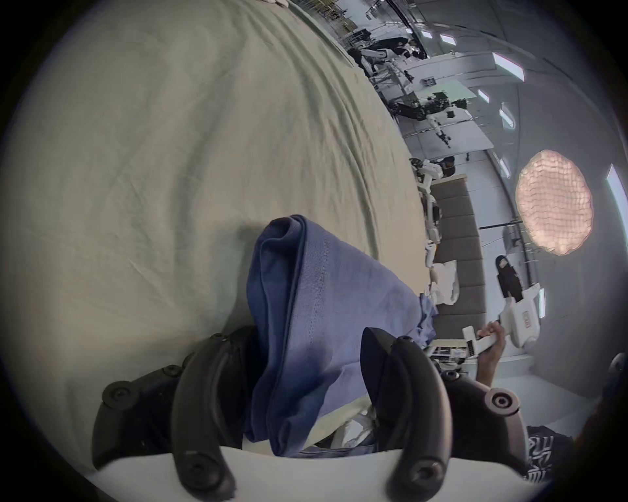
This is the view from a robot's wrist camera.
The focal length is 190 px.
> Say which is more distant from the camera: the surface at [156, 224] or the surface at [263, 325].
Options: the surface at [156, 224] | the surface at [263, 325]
the surface at [263, 325]
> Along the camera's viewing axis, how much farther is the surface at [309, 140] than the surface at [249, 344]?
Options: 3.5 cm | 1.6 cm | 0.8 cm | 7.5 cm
7.5 cm
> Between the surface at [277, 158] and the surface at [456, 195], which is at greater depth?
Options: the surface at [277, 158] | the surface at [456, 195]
the surface at [456, 195]
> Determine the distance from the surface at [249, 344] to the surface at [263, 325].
1.5 cm
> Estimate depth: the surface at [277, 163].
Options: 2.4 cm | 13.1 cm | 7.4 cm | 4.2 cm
13.1 cm
